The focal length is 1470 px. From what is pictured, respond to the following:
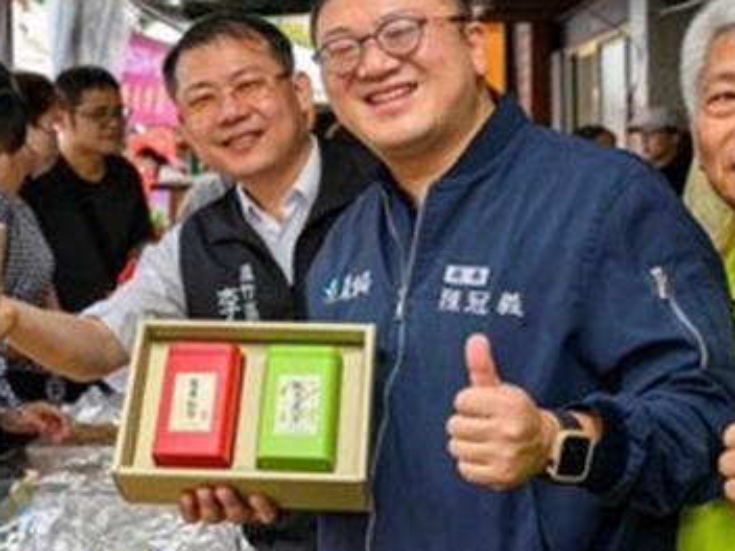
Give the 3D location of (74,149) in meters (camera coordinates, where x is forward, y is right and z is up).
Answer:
(4.68, -0.93, 0.39)

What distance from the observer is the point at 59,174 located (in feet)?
15.3

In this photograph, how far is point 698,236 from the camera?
5.42 feet

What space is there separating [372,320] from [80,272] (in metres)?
2.93

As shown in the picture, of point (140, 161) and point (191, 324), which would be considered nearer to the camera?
point (191, 324)

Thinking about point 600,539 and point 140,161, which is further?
point 140,161

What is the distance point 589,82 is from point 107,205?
7155 millimetres

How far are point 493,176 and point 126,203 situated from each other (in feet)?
10.3

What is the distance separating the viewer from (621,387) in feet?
5.24

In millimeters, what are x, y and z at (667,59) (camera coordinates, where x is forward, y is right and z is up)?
(8256, 1642, 1172)

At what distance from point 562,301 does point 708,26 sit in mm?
341

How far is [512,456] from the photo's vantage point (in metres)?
1.40

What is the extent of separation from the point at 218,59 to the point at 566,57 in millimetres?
10002

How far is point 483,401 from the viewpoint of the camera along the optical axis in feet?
4.65

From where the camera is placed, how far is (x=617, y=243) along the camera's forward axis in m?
1.63

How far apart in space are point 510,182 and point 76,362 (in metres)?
0.95

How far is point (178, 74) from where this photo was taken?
2.40m

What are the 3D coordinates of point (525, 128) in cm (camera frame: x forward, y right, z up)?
(178, 19, 17)

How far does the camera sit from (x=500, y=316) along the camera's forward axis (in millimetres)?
1644

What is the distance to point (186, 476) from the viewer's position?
1.69m
